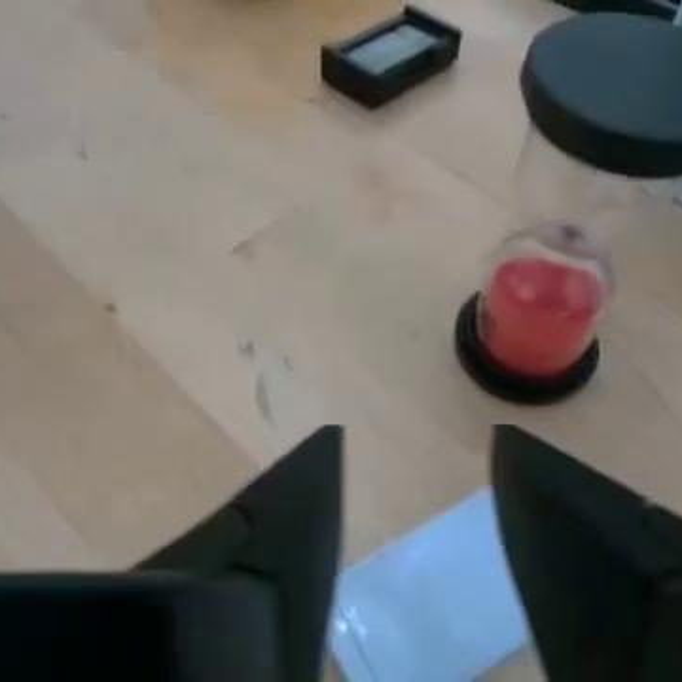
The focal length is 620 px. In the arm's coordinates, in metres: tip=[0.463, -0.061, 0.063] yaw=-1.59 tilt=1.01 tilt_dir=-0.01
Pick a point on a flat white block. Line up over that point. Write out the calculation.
Flat white block: pixel (434, 605)
Going straight down, the gripper lands at: (401, 546)
Offset right in the picture ≈ 0.007 m
Offset up in the picture ≈ -0.014 m
Picture right, in the arm's axes = (cos(yaw), sin(yaw)) = (cos(-1.59), sin(-1.59)) = (-0.019, -1.000)
Picture up, in the arm's axes = (-sin(yaw), cos(yaw)) = (1.000, -0.019)
Move = offset right × picture right + offset up × picture up = 0.007 × (-0.019, -1.000) + (-0.014) × (1.000, -0.019) = (-0.014, -0.007) m
New position = tip + move = (0.463, -0.061) + (-0.014, -0.007) = (0.449, -0.068) m
Length of the move = √((-0.014)² + (-0.007)²) = 0.016 m
Lined up before moving (within 0.02 m)? 0.016 < 0.02, so yes
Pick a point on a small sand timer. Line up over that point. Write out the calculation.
Small sand timer: pixel (563, 226)
Going straight down, the gripper lands at: (401, 546)
Offset right in the picture ≈ 0.038 m
Offset up in the picture ≈ 0.059 m
Picture right, in the arm's axes = (cos(yaw), sin(yaw)) = (cos(-1.59), sin(-1.59)) = (-0.019, -1.000)
Picture up, in the arm's axes = (-sin(yaw), cos(yaw)) = (1.000, -0.019)
Move = offset right × picture right + offset up × picture up = 0.038 × (-0.019, -1.000) + 0.059 × (1.000, -0.019) = (0.058, -0.039) m
New position = tip + move = (0.463, -0.061) + (0.058, -0.039) = (0.521, -0.100) m
Length of the move = √(0.058² + (-0.039)²) = 0.070 m
Lined up before moving (within 0.02 m)? 0.070 ≥ 0.02, so no
